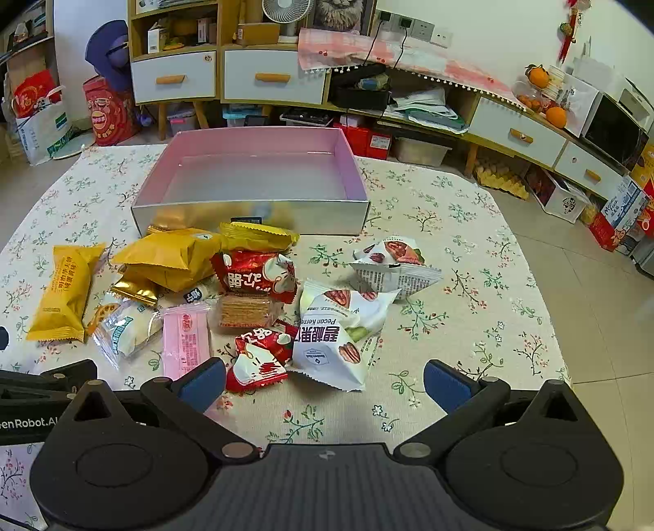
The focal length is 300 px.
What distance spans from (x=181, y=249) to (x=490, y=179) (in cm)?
130.3

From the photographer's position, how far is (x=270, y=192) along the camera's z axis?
14.27 inches

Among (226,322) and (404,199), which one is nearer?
(226,322)

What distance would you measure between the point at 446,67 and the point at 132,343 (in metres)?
1.164

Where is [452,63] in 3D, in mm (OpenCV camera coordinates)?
(445, -813, 802)

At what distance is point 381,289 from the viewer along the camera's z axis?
26.6 cm

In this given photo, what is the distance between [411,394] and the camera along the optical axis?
0.739 ft

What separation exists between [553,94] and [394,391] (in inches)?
58.13

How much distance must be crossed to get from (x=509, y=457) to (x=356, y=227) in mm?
289

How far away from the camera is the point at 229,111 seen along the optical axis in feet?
3.183

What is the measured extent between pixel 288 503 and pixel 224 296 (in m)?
0.198

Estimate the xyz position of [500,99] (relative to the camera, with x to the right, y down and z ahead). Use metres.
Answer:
(0.622, -0.688, 0.810)

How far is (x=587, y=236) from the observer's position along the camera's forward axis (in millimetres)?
1105

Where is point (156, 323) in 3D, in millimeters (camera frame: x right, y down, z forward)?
(-139, 28, 216)

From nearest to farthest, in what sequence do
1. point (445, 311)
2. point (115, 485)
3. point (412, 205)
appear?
1. point (115, 485)
2. point (445, 311)
3. point (412, 205)

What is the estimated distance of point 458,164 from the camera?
46.02 inches

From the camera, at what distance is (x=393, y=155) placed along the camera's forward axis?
43.83 inches

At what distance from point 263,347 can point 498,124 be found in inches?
46.30

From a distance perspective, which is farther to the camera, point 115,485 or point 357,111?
point 357,111

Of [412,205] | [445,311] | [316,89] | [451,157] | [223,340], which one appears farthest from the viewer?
[451,157]

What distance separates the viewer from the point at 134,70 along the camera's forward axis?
0.736m

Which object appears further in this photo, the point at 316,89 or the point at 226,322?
the point at 316,89

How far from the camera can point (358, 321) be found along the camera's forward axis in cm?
19.0
